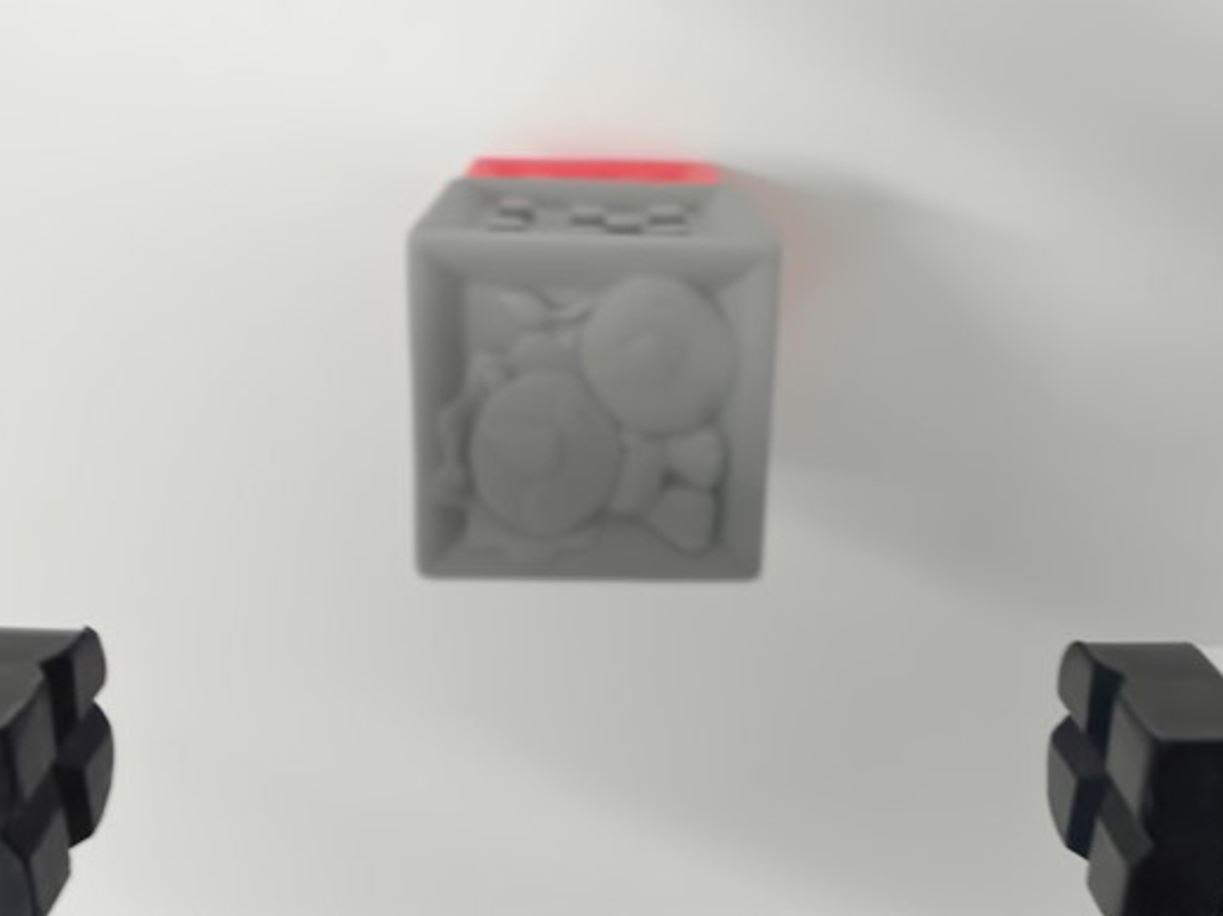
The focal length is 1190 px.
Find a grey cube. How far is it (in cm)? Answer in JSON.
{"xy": [596, 315], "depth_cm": 17.7}
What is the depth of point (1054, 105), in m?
0.27
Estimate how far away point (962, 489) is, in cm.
29.7
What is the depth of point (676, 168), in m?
0.27
